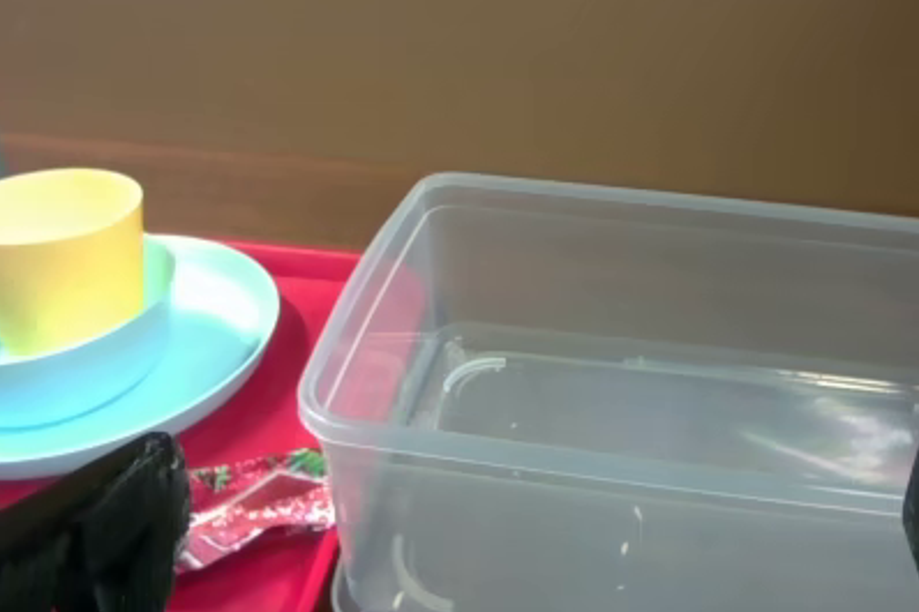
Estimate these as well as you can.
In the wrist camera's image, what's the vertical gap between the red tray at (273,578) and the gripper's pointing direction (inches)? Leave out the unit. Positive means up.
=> -6.6
